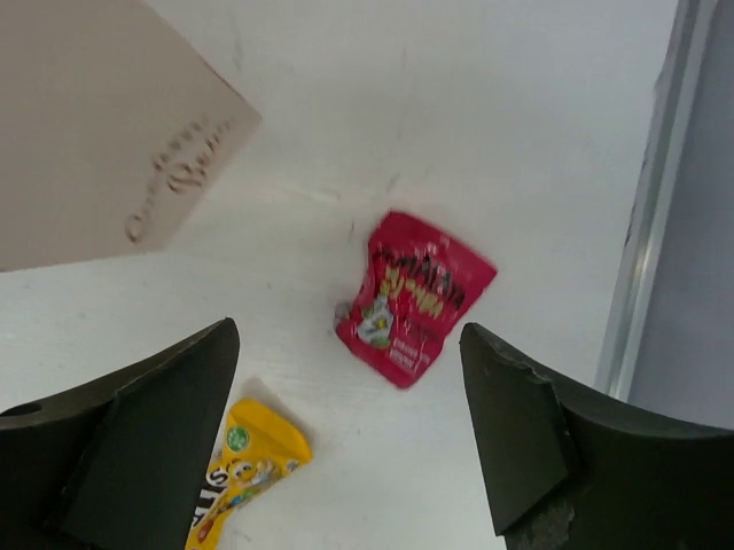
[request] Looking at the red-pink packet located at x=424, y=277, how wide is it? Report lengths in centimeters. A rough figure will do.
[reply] Roughly 10 centimeters.
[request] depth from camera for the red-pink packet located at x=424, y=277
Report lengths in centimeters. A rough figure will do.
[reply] Roughly 29 centimeters.
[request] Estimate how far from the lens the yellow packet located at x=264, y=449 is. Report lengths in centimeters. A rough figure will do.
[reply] Roughly 29 centimeters.
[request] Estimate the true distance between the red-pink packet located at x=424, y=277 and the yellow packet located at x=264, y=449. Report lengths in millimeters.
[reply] Roughly 152 millimeters.
